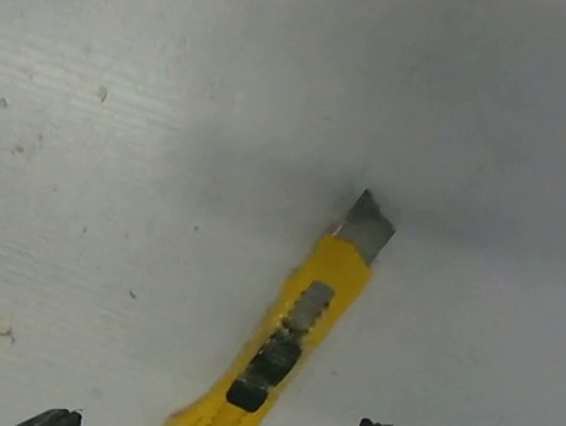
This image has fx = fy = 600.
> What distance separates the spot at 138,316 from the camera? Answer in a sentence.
Relative to the camera, the spot at 138,316 sits at a depth of 0.245 m.
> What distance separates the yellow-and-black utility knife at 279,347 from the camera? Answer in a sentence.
Relative to the camera, the yellow-and-black utility knife at 279,347 sits at a depth of 0.234 m.
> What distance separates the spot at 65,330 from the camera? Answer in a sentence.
Relative to the camera, the spot at 65,330 sits at a depth of 0.249 m.
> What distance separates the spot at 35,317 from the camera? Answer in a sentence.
Relative to the camera, the spot at 35,317 sits at a depth of 0.247 m.
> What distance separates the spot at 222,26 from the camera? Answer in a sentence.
Relative to the camera, the spot at 222,26 sits at a depth of 0.186 m.
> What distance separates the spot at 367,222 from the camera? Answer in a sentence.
Relative to the camera, the spot at 367,222 sits at a depth of 0.215 m.
